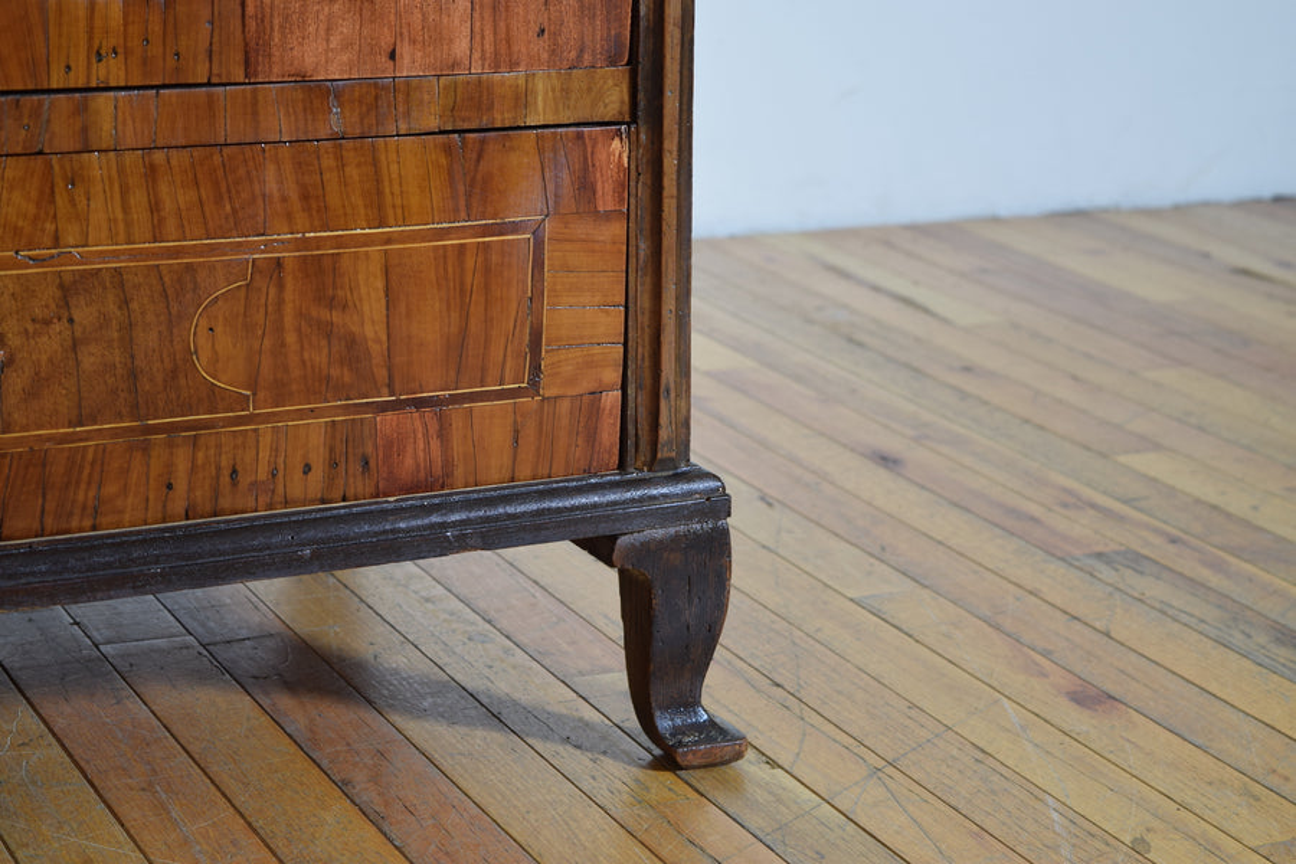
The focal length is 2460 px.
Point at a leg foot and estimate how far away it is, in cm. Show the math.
Position in the image: (677, 637)
Edge pixels: (668, 530), (689, 766)
Size in pixels = √((689 − 668)² + (766 − 530)²) = 237 px
Actual size ≈ 14.0 cm
Distance from the camera = focal length × actual size / size in pixels = 2460 × 14.0 / 237 = 145.3 cm
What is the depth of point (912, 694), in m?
1.566
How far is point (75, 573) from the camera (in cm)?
132.0
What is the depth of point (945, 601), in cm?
169.2
